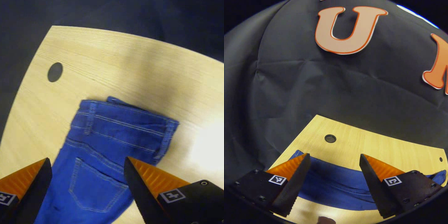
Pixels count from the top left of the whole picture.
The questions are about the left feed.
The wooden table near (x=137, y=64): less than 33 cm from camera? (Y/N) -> Y.
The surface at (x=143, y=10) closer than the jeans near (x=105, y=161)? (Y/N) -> N.
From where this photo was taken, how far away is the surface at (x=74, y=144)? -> The depth is 26.0 cm.
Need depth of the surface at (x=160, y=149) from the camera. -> 19.3 cm from the camera.
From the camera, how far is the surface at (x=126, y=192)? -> Depth: 19.8 cm.
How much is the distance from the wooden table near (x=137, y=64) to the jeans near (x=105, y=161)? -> Roughly 18.9 cm.
